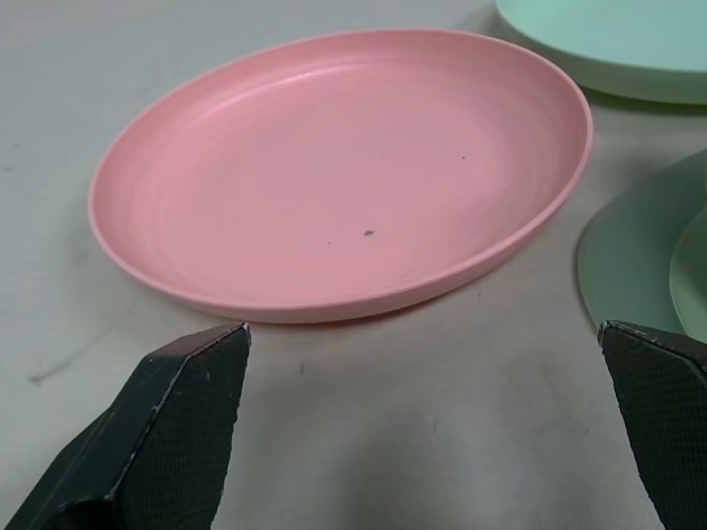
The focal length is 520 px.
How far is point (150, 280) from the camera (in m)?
0.159
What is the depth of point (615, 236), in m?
0.171
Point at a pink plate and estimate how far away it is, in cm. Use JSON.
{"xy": [341, 176], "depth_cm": 22.2}
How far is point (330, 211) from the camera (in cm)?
20.7
